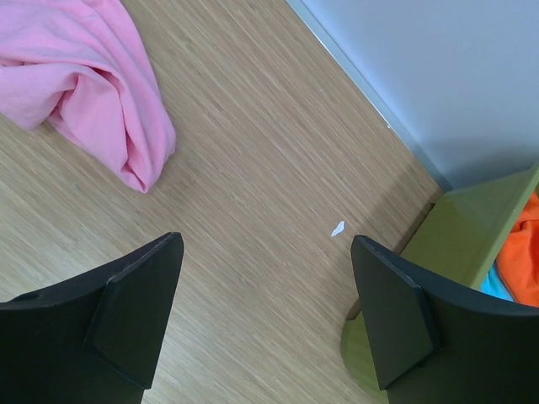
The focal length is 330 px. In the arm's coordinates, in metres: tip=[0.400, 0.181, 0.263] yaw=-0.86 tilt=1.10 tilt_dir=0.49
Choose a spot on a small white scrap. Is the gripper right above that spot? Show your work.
Small white scrap: at (339, 227)
Spot straight below the gripper: (182, 252)
Offset right in the image ≈ 0.211 m
Offset up in the image ≈ 0.038 m
Image right, in the arm's axes = (cos(yaw), sin(yaw)) = (cos(-0.86), sin(-0.86)) = (0.652, -0.758)
Image up, in the arm's axes = (-sin(yaw), cos(yaw)) = (0.758, 0.652)
Move = offset right · image right + offset up · image up = 0.211 · (0.652, -0.758) + 0.038 · (0.758, 0.652) = (0.166, -0.135) m
Target = tip + move = (0.400, 0.181) + (0.166, -0.135) = (0.566, 0.046) m
Distance to move = √(0.166² + (-0.135)²) = 0.214 m
Lined up (within 0.02 m)? 0.214 ≥ 0.02, so no
